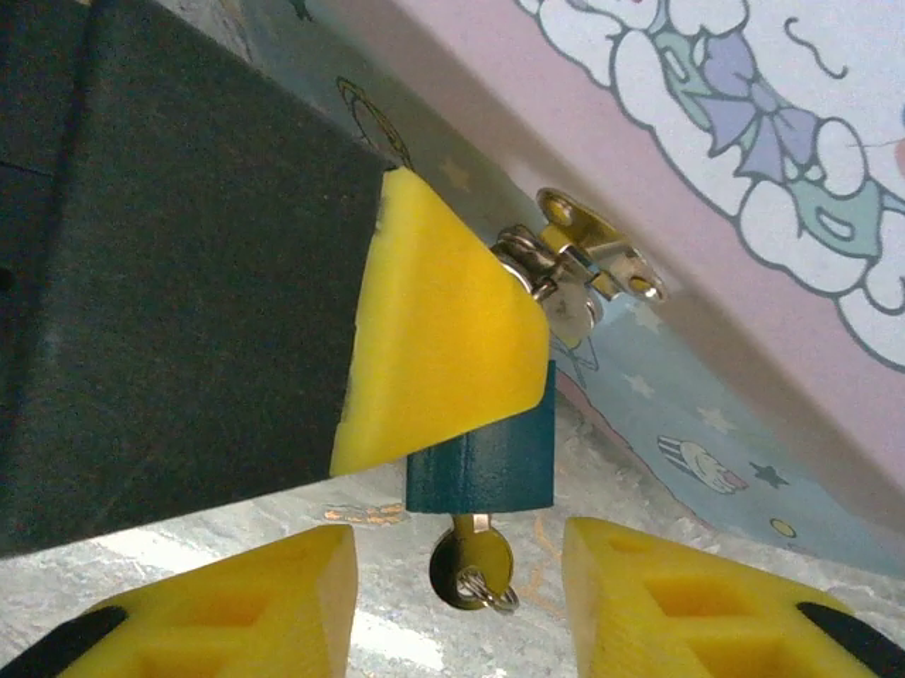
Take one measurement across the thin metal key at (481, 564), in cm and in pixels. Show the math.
True size ≈ 1.4 cm
Edges: (430, 564), (512, 564)
Size in pixels = 512 - 430 = 82 px
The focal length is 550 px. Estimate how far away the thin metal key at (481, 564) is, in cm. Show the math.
Depth = focal length × true size / size in pixels = 550 × 1.4 / 82 = 9.4 cm
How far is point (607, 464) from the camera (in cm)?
16.4
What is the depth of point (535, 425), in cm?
8.8
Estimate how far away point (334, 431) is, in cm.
6.0
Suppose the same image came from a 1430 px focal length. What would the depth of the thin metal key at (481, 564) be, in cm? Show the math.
Depth = focal length × true size / size in pixels = 1430 × 1.4 / 82 = 24.4 cm
